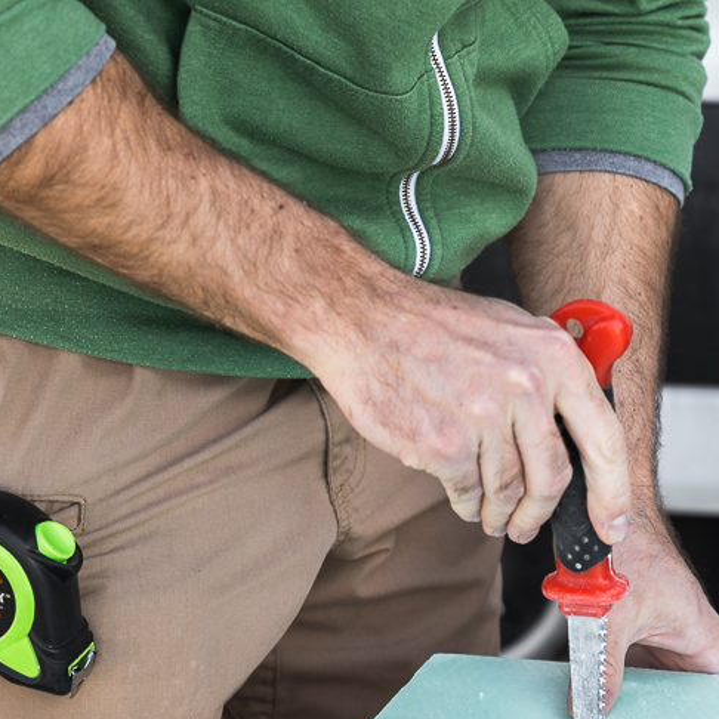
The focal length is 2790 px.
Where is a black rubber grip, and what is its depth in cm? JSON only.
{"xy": [574, 515], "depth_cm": 131.3}
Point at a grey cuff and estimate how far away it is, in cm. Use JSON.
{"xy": [37, 113], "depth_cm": 119.2}
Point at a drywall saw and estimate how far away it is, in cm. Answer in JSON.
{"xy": [583, 545], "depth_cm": 131.6}
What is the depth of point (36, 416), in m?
1.340
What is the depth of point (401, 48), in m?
1.306
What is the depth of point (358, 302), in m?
1.292
